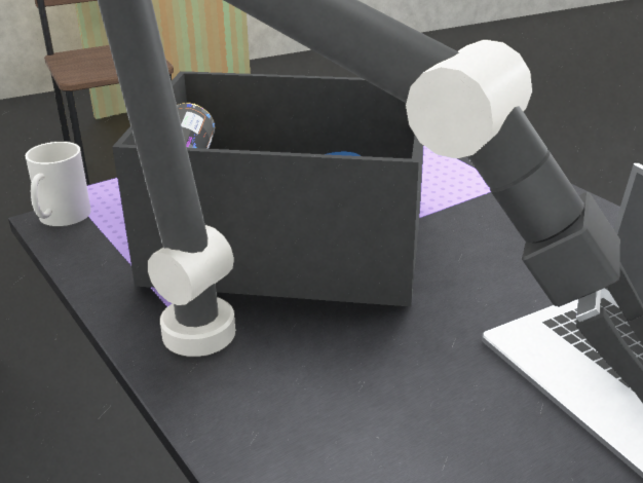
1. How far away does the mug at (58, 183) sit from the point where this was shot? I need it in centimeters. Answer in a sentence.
The mug at (58, 183) appears at a camera distance of 129 cm.
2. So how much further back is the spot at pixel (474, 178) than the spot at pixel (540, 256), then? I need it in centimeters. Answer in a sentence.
The depth gap between the spot at pixel (540, 256) and the farther spot at pixel (474, 178) is 80 cm.
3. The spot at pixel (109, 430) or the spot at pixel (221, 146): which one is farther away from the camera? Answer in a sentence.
From the camera's viewpoint, the farther of the spot at pixel (109, 430) and the spot at pixel (221, 146) is the spot at pixel (109, 430).
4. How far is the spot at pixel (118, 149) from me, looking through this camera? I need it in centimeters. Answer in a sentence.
The spot at pixel (118, 149) has a depth from the camera of 106 cm.
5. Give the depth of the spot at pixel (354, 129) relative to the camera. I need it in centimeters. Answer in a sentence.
From the viewpoint of this photo, the spot at pixel (354, 129) is 131 cm away.
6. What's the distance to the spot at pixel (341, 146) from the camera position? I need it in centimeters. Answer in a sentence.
The spot at pixel (341, 146) sits 133 cm from the camera.
